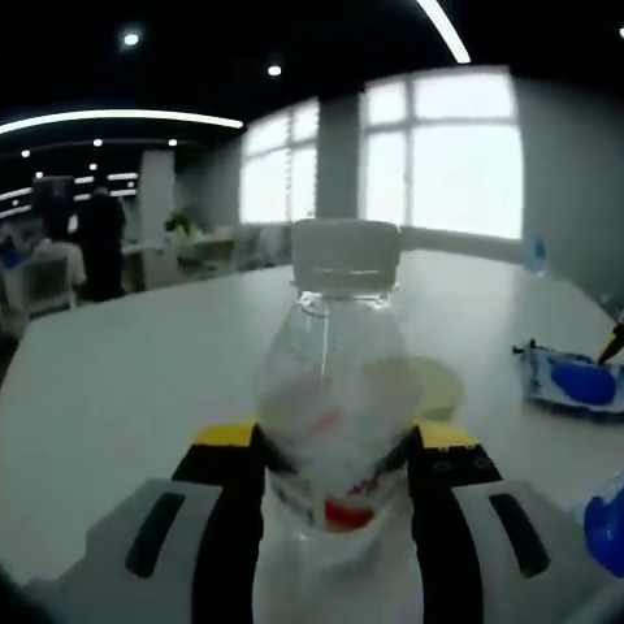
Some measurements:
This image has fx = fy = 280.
Give your best guess for how wide the white cap is. Answer in centimetres.
Answer: 2.0 centimeters.
Whats the length of the white cap
(A) 4.7 centimeters
(B) 3.0 centimeters
(C) 7.4 centimeters
(D) 11.6 centimeters
Answer: (B) 3.0 centimeters
